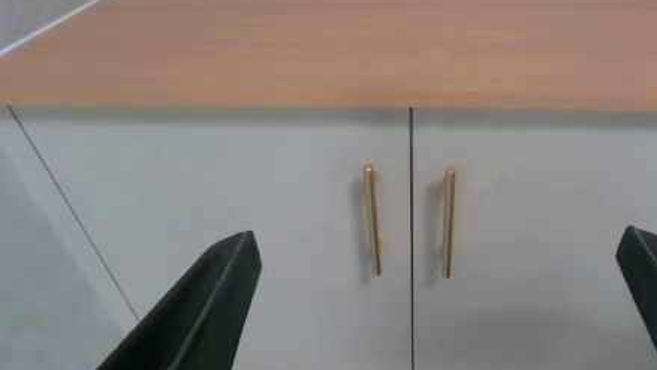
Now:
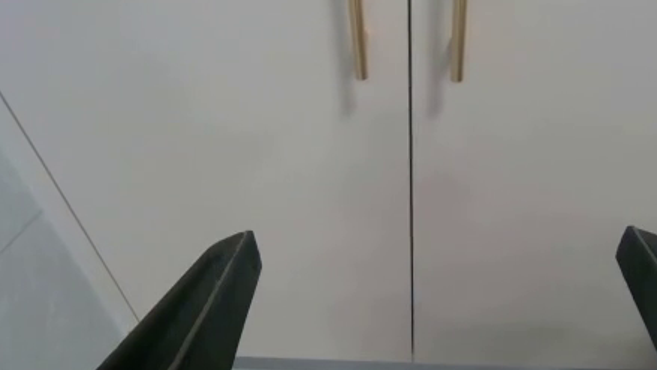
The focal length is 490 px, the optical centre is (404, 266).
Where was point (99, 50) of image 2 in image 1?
[183, 243]
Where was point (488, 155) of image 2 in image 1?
[471, 309]
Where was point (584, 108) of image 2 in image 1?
[542, 284]
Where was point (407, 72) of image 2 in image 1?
[410, 261]
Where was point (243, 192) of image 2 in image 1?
[282, 326]
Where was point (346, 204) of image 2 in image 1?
[362, 335]
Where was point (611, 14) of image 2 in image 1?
[557, 234]
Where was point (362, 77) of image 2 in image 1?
[377, 271]
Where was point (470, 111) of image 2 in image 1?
[457, 284]
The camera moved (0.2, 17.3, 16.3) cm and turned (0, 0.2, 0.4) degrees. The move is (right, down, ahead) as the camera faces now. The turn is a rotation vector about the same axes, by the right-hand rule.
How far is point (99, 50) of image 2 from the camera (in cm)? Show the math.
In image 1: (183, 243)
Lens distortion: small
With the camera's turn undone = (183, 243) rotated by (0, -0.2, -0.4) degrees = (181, 245)
Disparity in y = 245 - 50 = 195 px
Pixels from centre = 245 - 266 = -21 px
Depth = (focal length * move down - pixels from centre * move ahead) / disparity = (490 * 17.3 - (-21) * 16.3) / 195 = (8477 - (-342.3)) / 195 = 8819.3 / 195 = 45.2 cm
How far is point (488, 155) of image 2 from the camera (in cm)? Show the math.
In image 1: (471, 309)
Lens distortion: small
With the camera's turn undone = (471, 309) rotated by (0, -0.2, -0.4) degrees = (470, 309)
Disparity in y = 309 - 155 = 154 px
Pixels from centre = 309 - 266 = 43 px
Depth = (focal length * move down - pixels from centre * move ahead) / disparity = (490 * 17.3 - 43 * 16.3) / 154 = (8477 - 700.9) / 154 = 7776.1 / 154 = 50.5 cm
